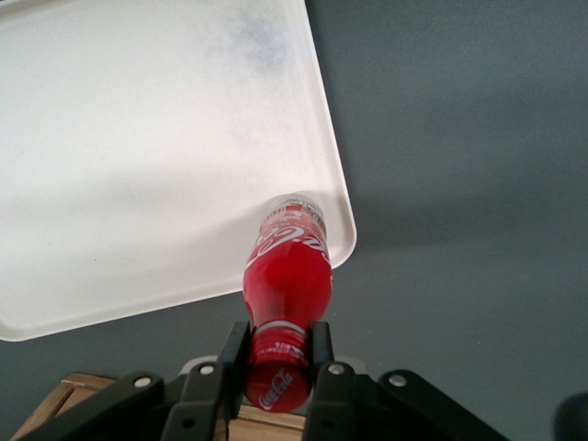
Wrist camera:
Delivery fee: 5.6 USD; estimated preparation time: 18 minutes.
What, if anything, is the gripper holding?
The gripper is holding a red Coca-Cola bottle by its cap end.
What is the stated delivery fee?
The stated delivery fee is 5.6 USD.
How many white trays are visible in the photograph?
One tray
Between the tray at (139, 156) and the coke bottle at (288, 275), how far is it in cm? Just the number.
18.6
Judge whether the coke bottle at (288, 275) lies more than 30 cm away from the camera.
no
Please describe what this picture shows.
A black gripper holds a red bottle over the corner of a white tray on a dark grey surface, with part of a wooden object visible at the lower edge.
